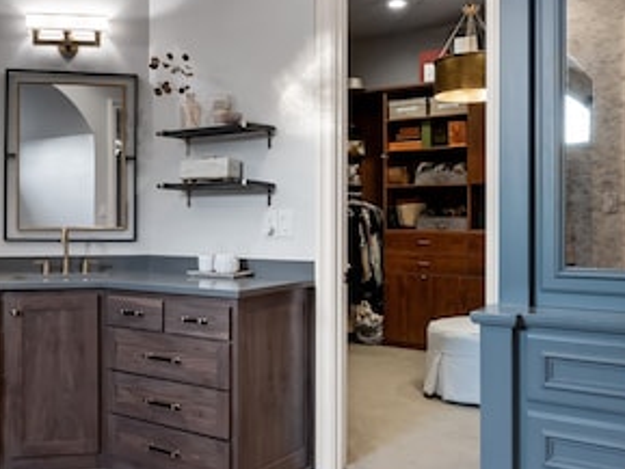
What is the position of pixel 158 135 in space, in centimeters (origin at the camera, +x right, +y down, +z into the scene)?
(-85, -55, 360)

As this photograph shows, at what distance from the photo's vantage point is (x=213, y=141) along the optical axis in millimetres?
3501

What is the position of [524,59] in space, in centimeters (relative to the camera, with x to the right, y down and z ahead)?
(68, -57, 220)

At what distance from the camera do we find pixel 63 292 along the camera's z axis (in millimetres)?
3057

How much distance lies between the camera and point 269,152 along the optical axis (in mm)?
3332

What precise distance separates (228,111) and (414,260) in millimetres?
3193

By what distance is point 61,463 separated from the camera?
10.1 feet

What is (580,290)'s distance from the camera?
7.07 ft

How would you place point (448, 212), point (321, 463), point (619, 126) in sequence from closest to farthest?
point (619, 126), point (321, 463), point (448, 212)

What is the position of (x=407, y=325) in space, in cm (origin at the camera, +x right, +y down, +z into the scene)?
(85, 82, 617)

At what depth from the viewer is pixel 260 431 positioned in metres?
2.88

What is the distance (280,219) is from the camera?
3292 mm

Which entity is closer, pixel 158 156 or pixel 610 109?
pixel 610 109

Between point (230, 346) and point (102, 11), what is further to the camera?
point (102, 11)

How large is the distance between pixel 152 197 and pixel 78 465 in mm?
1429

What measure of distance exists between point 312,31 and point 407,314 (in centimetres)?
354

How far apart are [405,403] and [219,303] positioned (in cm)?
210

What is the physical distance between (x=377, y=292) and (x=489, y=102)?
12.7 feet

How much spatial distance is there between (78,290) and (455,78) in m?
2.82

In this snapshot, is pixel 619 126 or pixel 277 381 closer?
pixel 619 126

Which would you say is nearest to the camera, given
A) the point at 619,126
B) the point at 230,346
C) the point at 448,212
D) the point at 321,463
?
the point at 619,126

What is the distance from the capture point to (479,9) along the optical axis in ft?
18.6

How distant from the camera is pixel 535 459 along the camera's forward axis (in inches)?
85.1
